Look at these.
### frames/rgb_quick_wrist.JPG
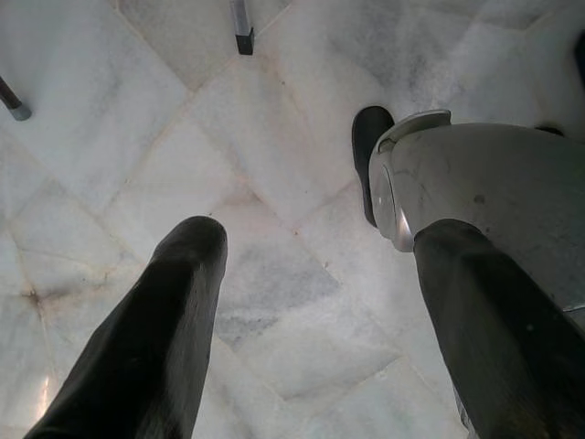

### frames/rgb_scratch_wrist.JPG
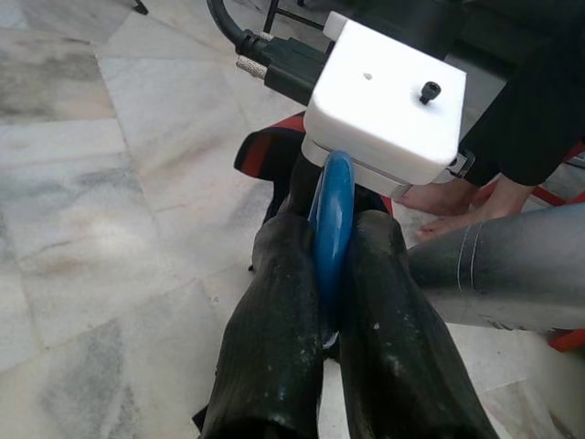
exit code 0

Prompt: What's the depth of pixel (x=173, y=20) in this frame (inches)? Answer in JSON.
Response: {"result_in": 44.2}

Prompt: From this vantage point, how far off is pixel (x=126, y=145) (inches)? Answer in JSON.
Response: {"result_in": 35.3}

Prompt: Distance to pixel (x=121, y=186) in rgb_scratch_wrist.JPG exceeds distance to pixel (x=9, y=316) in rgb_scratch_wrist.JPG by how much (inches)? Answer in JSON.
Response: {"result_in": 6.5}

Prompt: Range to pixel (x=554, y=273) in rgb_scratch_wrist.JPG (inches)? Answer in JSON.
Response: {"result_in": 8.8}

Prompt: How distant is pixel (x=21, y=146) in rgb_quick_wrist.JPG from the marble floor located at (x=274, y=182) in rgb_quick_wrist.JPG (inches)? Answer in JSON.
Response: {"result_in": 17.3}

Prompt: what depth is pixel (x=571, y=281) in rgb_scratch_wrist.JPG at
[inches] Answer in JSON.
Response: {"result_in": 8.5}

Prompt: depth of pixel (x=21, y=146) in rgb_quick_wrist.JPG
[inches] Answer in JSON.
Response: {"result_in": 24.4}

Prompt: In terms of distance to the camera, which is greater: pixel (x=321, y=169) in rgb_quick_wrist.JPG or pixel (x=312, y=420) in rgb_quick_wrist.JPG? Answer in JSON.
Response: {"result": "pixel (x=312, y=420) in rgb_quick_wrist.JPG"}

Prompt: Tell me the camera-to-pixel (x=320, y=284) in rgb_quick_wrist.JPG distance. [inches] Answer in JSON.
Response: {"result_in": 25.0}

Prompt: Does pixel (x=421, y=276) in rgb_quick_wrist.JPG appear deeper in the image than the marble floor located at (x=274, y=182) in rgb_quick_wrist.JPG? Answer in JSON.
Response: {"result": false}

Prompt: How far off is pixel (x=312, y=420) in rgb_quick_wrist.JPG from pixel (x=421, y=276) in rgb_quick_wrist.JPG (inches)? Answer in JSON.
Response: {"result_in": 28.1}

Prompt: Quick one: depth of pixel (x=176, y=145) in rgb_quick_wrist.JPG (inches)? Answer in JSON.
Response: {"result_in": 23.4}

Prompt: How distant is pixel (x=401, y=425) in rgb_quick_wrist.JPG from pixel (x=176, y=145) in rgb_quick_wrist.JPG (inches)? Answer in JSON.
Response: {"result_in": 25.8}

